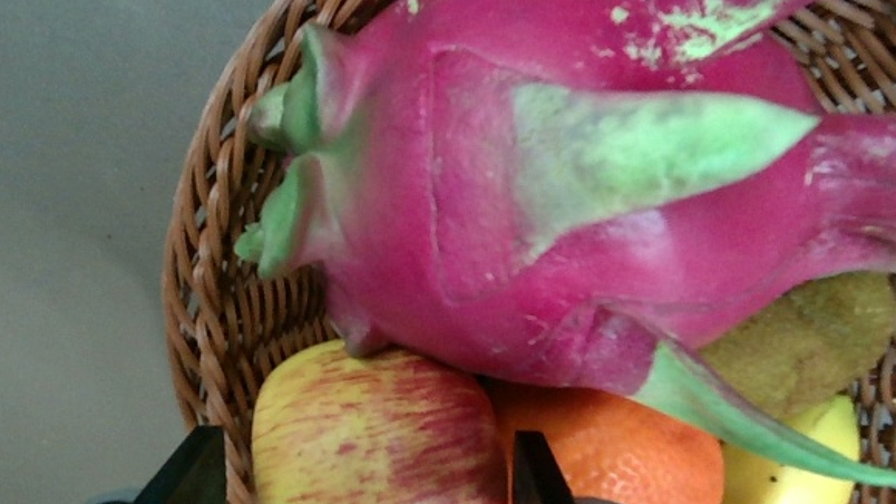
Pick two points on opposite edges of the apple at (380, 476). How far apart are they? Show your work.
True span ~ 5.9 cm
Edge pixels: (254, 476), (505, 476)
Span in the image = 505 - 254 = 251 px
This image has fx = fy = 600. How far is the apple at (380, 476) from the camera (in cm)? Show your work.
Distance from the camera = focal length * true span / span in the image = 600 * 5.9 / 251 = 14.1 cm
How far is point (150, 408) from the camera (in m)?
0.23
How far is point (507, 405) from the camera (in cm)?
16.5
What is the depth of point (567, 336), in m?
0.11
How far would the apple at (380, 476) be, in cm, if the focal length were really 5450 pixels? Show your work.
Distance from the camera = focal length * true span / span in the image = 5450 * 5.9 / 251 = 128.1 cm
